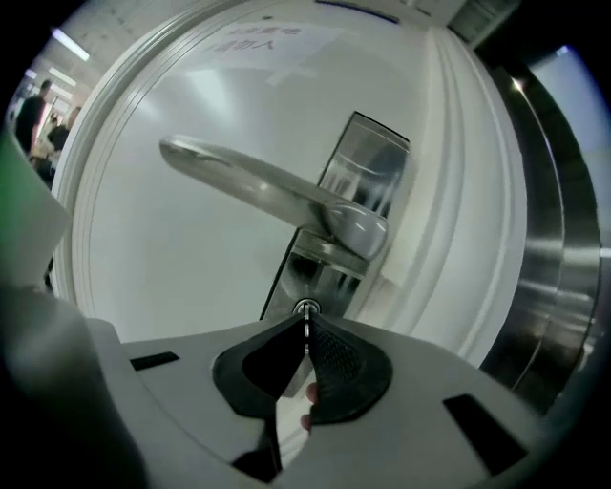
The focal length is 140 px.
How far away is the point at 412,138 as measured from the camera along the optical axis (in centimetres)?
11.8

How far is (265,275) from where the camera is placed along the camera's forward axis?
0.417ft

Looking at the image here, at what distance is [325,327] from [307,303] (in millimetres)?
30

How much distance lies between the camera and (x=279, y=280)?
0.396 ft

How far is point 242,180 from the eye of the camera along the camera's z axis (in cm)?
5.7

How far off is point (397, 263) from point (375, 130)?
0.13 meters

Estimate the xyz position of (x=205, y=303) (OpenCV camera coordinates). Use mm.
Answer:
(-107, 64, 128)

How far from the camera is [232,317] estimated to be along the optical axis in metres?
0.13

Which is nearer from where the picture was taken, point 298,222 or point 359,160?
point 298,222

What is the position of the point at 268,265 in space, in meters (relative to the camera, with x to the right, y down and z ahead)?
(-0.034, 0.021, 0.127)

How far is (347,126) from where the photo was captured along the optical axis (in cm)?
12.0

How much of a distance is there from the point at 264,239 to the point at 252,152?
0.09 m

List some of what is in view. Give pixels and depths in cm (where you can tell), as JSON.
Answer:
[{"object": "round keyhole", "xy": [307, 308]}, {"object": "shiny metal lock plate", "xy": [356, 180], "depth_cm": 11.7}, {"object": "silver door handle", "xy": [258, 186], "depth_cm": 5.7}, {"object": "white door", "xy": [172, 277]}]

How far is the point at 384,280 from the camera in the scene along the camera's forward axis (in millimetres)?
114

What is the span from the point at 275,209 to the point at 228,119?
0.502 ft

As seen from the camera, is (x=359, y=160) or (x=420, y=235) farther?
(x=359, y=160)

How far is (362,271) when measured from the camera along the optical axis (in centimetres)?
11.4

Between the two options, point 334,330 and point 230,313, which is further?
point 230,313
